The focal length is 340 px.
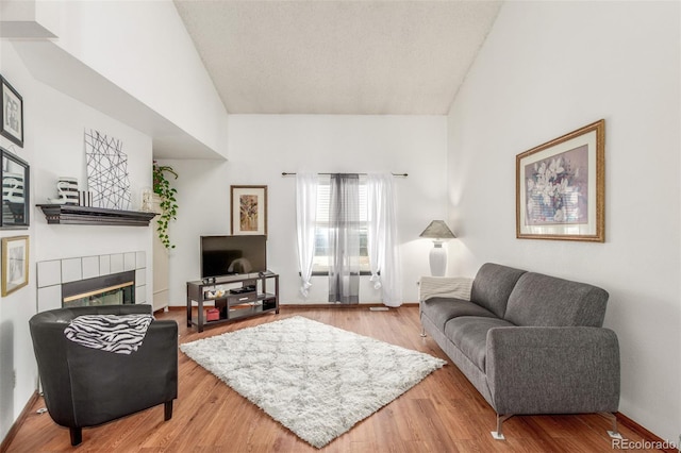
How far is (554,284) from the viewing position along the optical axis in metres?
2.53

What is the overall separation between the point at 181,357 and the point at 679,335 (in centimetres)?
370

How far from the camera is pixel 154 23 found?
3064 millimetres

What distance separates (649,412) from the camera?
203 cm

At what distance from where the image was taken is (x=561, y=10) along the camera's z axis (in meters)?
2.76

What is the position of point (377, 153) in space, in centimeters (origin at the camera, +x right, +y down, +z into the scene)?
(57, -112, 529)

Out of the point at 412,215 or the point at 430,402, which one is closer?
the point at 430,402

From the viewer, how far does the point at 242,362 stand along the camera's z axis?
3.10m

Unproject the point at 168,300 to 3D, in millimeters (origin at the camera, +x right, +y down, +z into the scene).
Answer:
(-2547, 1096, 5082)

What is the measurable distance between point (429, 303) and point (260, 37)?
355cm

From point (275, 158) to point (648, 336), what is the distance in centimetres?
459

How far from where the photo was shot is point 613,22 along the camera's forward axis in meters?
2.26

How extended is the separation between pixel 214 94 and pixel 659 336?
5034 mm

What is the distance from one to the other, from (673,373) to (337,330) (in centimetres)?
291

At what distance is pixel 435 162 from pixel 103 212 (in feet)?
14.2

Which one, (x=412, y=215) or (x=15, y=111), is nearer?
(x=15, y=111)

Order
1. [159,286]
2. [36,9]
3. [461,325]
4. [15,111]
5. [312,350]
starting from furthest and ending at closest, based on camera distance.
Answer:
1. [159,286]
2. [312,350]
3. [461,325]
4. [15,111]
5. [36,9]

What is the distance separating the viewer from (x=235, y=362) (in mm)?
3100

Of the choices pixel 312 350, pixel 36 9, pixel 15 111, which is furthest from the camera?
pixel 312 350

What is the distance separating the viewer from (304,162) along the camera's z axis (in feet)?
17.2

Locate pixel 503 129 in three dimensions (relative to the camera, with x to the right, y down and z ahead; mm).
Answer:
(1750, -1043, 3674)

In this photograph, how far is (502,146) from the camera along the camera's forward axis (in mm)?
3697

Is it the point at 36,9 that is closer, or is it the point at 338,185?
the point at 36,9
